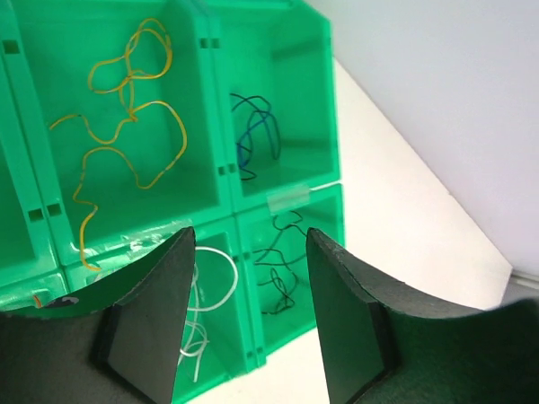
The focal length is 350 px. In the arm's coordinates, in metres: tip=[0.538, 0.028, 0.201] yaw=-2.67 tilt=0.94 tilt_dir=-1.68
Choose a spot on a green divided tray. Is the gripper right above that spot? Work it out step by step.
Green divided tray: at (270, 42)
Going straight down, the gripper lands at: (122, 189)
Offset right in the image ~ 0.147 m
Offset up in the image ~ 0.136 m
Image right, in the arm's axes = (cos(yaw), sin(yaw)) = (cos(-2.67), sin(-2.67)) = (-0.891, -0.454)
Image up, in the arm's axes = (-sin(yaw), cos(yaw)) = (0.454, -0.891)
Move = offset right * image right + offset up * image up = 0.147 * (-0.891, -0.454) + 0.136 * (0.454, -0.891) = (-0.069, -0.188) m
New position = tip + move = (0.538, 0.028) + (-0.069, -0.188) = (0.469, -0.160) m
Distance to move = sqrt((-0.069)**2 + (-0.188)**2) = 0.200 m
Lined up (within 0.02 m)? 0.200 >= 0.02, so no
